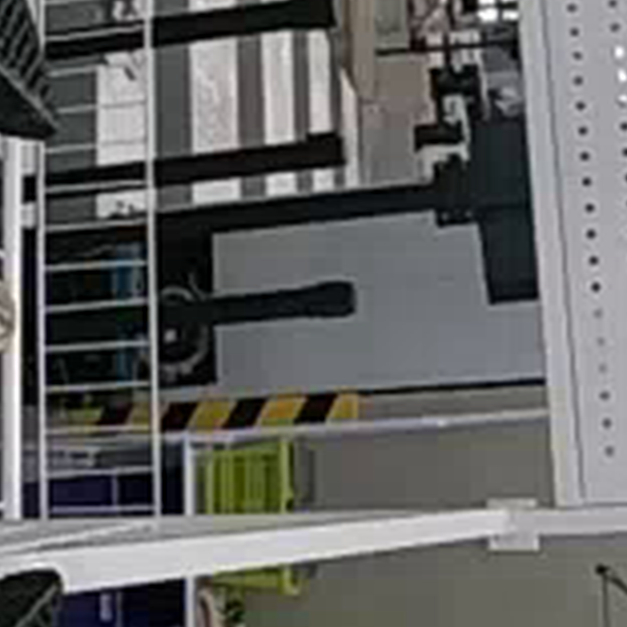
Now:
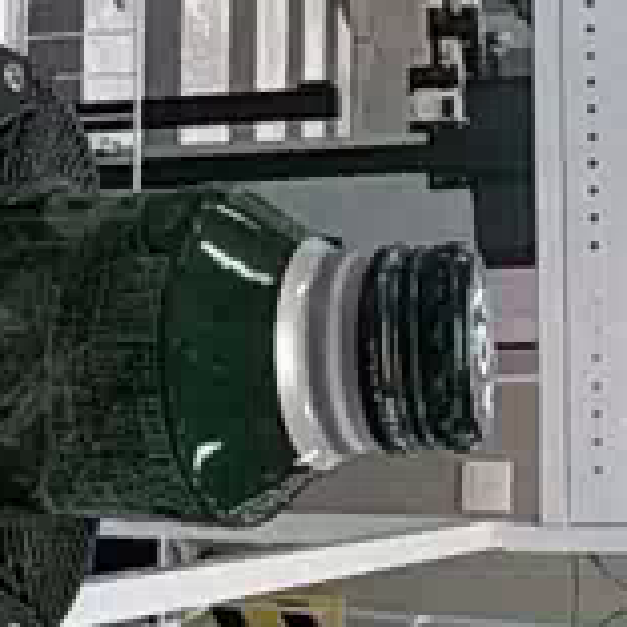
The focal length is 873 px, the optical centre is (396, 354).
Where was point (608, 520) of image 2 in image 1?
[624, 499]
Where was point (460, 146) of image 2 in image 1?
[464, 182]
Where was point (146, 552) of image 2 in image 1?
[173, 606]
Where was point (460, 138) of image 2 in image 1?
[463, 175]
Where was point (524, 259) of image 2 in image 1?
[530, 290]
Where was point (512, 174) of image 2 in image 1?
[515, 208]
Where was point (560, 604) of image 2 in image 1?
out of view
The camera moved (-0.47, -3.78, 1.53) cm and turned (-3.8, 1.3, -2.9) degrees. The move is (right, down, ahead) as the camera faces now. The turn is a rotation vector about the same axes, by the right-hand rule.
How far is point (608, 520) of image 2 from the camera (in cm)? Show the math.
Match in image 1: (624, 499)
Lens distortion: small
Without the rotation = (624, 499) rotated by (3.8, -1.3, 2.9) degrees = (595, 450)
Parallax in y = 450 - 520 = -70 px
Pixels from centre = 450 - 354 = 96 px
Depth = (focal length * move down - pixels from centre * move ahead) / parallax = (873 * (-3.78) - 96 * 1.53) / (-70) = (-3299.94 - 146.88) / (-70) = -3446.82 / (-70) = 49.2 cm
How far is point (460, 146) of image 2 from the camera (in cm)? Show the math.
Match in image 1: (464, 182)
Lens distortion: small
Without the rotation = (464, 182) rotated by (3.8, -1.3, 2.9) degrees = (455, 125)
Parallax in y = 125 - 146 = -21 px
Pixels from centre = 125 - 354 = -229 px
Depth = (focal length * move down - pixels from centre * move ahead) / parallax = (873 * (-3.78) - (-229) * 1.53) / (-21) = (-3299.94 - (-350.37)) / (-21) = -2949.57 / (-21) = 140.5 cm
